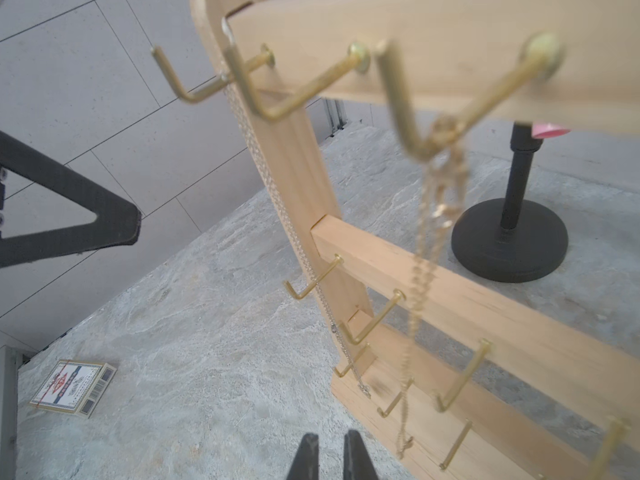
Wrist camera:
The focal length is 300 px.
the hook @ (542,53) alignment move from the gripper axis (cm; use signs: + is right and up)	(3.4, 9.5)
